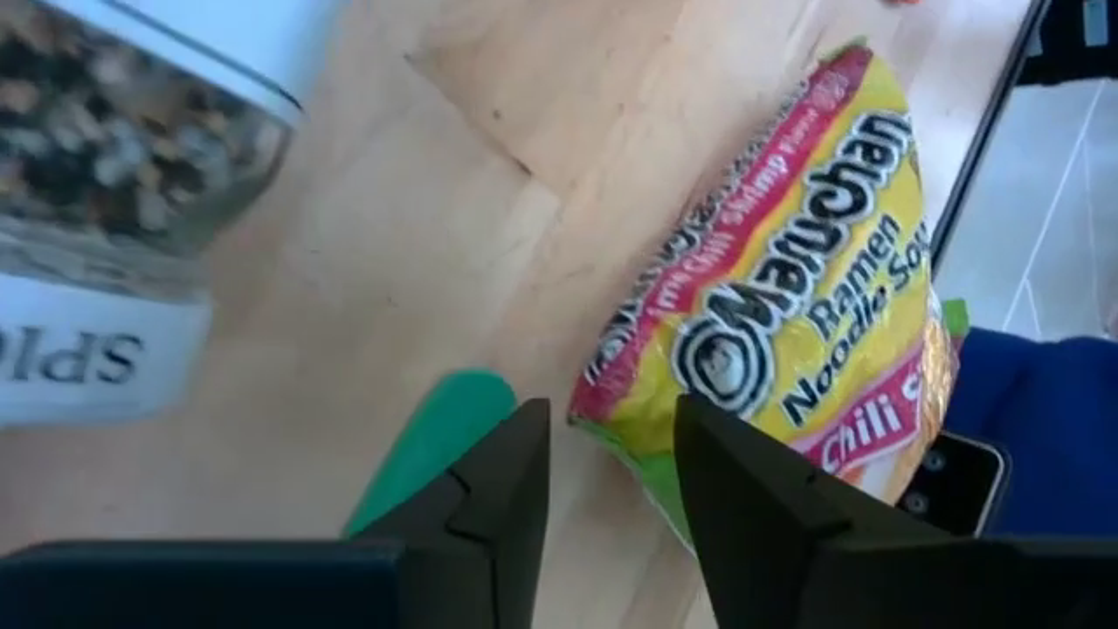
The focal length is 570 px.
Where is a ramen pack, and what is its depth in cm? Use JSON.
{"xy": [774, 320], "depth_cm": 11.5}
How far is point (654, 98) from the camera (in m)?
0.138
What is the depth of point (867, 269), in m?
0.123
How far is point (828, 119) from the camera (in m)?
0.141
